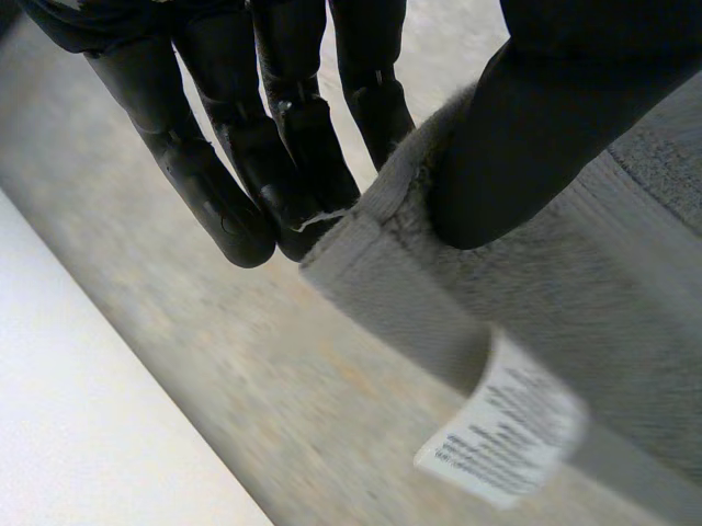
Could you estimate how far pixel (249, 452) is from the camera?
Answer: 22.3 inches
Compute the depth of pixel (338, 495) in camera coordinates.
Answer: 20.8 inches
What's the distance between pixel (443, 406) and pixel (249, 452)?
Answer: 10.3 inches
how far away is pixel (443, 406) from the camera in this shot
Answer: 20.4 inches
Pixel (414, 419) is how far from the camera?
Answer: 20.5 inches
depth from camera for pixel (298, 403)
Answer: 21.9 inches
How much distance separates the camera from pixel (336, 331)?
Answer: 21.8 inches
